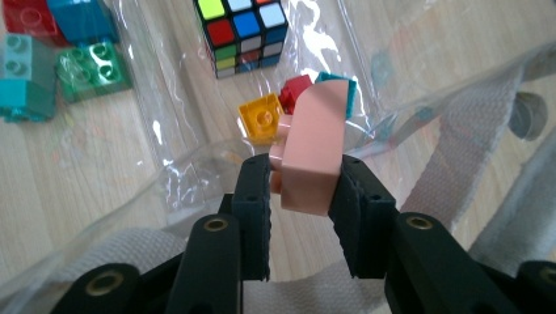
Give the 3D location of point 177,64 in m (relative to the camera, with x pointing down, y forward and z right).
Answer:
(-0.077, 0.236, -0.083)

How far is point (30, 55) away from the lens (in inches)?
7.62

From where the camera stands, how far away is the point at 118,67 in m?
0.212

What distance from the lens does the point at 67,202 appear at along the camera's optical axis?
215 millimetres

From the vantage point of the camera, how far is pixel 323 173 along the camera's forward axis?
0.092 meters

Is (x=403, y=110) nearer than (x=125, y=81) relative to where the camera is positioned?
No

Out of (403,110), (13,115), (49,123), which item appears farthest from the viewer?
(403,110)

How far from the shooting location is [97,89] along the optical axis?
212mm

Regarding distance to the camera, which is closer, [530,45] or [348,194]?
[348,194]

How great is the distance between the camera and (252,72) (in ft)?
0.803

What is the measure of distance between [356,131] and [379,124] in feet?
0.077

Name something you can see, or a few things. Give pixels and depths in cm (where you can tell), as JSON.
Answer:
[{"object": "orange-yellow studded brick", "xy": [262, 118], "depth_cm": 22.3}, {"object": "pale pink plastic building brick", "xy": [315, 147]}, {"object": "small red brick", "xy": [295, 89]}, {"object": "teal brick", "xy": [350, 92]}, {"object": "multicoloured twisting puzzle cube", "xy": [241, 32], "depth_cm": 18.7}]

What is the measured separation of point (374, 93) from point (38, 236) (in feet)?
0.965

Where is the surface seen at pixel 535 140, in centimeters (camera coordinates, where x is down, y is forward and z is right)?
(-1.6, 28.1, 25.5)

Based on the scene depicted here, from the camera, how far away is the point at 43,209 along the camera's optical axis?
8.35 inches

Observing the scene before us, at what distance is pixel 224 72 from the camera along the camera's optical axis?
0.230 metres

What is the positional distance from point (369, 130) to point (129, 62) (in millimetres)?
211

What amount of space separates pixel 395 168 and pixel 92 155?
25.2cm
